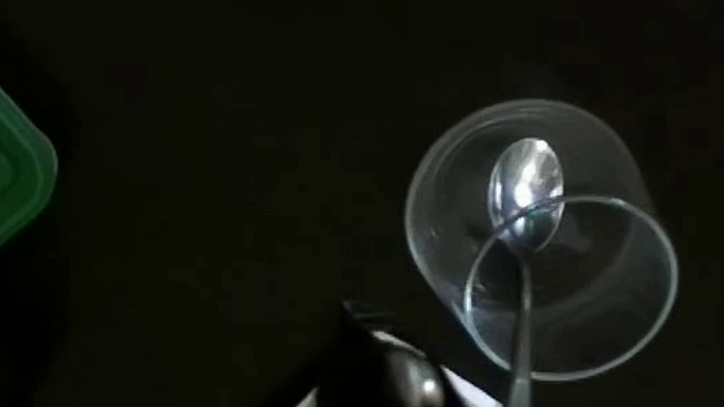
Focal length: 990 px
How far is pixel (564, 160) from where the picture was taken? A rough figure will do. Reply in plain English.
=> The z-distance from the camera to pixel (564, 160) is 0.43 m.
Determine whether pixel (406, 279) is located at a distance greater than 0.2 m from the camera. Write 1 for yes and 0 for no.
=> 1
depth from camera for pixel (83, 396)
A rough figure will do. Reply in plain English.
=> The depth of pixel (83, 396) is 0.47 m.
